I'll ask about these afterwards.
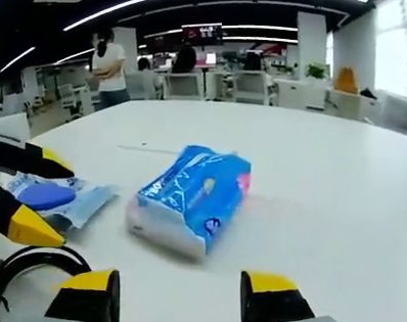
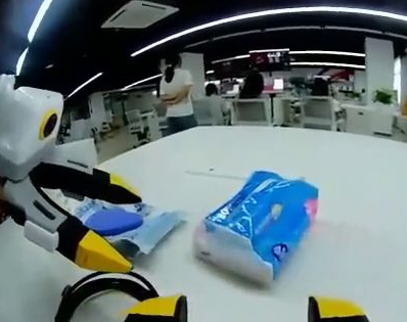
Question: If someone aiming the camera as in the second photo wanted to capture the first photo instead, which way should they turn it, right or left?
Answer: Right.

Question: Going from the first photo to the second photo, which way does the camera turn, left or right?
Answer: Left.

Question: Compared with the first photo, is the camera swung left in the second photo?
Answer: Yes.

